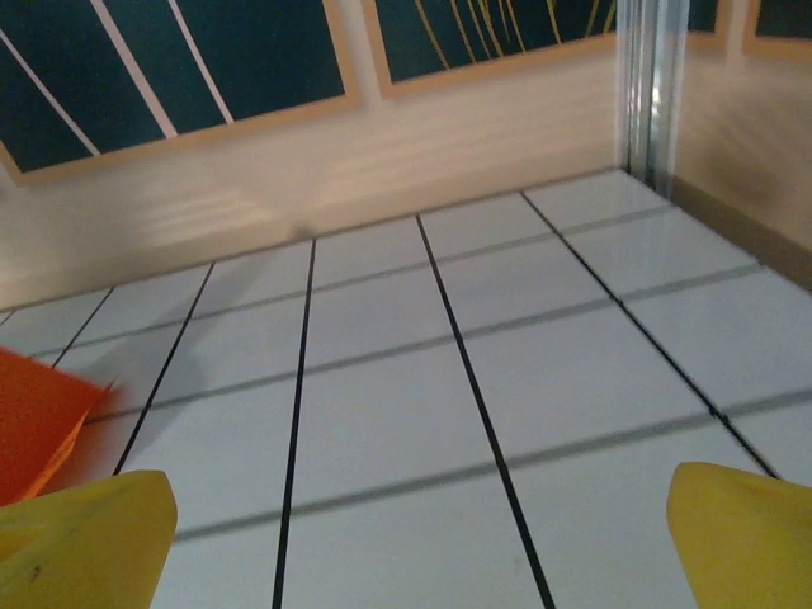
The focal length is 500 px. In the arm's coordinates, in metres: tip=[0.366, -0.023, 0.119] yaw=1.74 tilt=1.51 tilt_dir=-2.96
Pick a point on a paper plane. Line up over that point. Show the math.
Paper plane: pixel (32, 425)
Where the gripper would land: below the image
Gap right in the image ≈ -0.233 m
Gap up in the image ≈ 0.144 m
Image right, in the arm's axes = (cos(yaw), sin(yaw)) = (cos(1.74), sin(1.74)) = (-0.168, 0.986)
Image up, in the arm's axes = (-sin(yaw), cos(yaw)) = (-0.986, -0.168)
Move = gap right · image right + gap up · image up = -0.233 · (-0.168, 0.986) + 0.144 · (-0.986, -0.168) = (-0.103, -0.254) m
New position = tip + move = (0.366, -0.023) + (-0.103, -0.254) = (0.263, -0.277) m
Length of the move = √((-0.103)² + (-0.254)²) = 0.274 m
Lined up before the move (within 0.02 m)? 0.274 ≥ 0.02, so no
